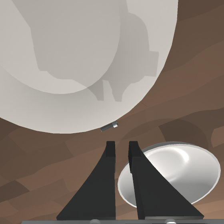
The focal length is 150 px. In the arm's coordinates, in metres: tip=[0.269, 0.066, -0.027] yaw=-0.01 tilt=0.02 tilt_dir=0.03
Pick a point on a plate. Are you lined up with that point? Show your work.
Plate: at (80, 59)
Spot straight below the gripper: (117, 115)
Gap right in the picture ~ -0.042 m
Gap up in the picture ~ 0.066 m
Picture right, in the arm's axes = (cos(yaw), sin(yaw)) = (cos(-0.01), sin(-0.01)) = (1.000, -0.010)
Picture up, in the arm's axes = (-sin(yaw), cos(yaw)) = (0.010, 1.000)
Move = gap right * picture right + gap up * picture up = -0.042 * (1.000, -0.010) + 0.066 * (0.010, 1.000) = (-0.041, 0.066) m
Goal = tip + move = (0.269, 0.066) + (-0.041, 0.066) = (0.228, 0.132) m
Length of the move = sqrt((-0.041)**2 + 0.066**2) = 0.078 m
Lined up (within 0.02 m)? 0.078 >= 0.02, so no
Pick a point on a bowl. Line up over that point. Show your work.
Bowl: at (177, 169)
Spot straight below the gripper: (117, 115)
Gap right in the picture ~ 0.105 m
Gap up in the picture ~ -0.114 m
Picture right, in the arm's axes = (cos(yaw), sin(yaw)) = (cos(-0.01), sin(-0.01)) = (1.000, -0.010)
Picture up, in the arm's axes = (-sin(yaw), cos(yaw)) = (0.010, 1.000)
Move = gap right * picture right + gap up * picture up = 0.105 * (1.000, -0.010) + (-0.114) * (0.010, 1.000) = (0.104, -0.115) m
Goal = tip + move = (0.269, 0.066) + (0.104, -0.115) = (0.373, -0.049) m
Length of the move = sqrt(0.104**2 + (-0.115)**2) = 0.155 m
Already lined up (within 0.02 m)? 0.155 >= 0.02, so no
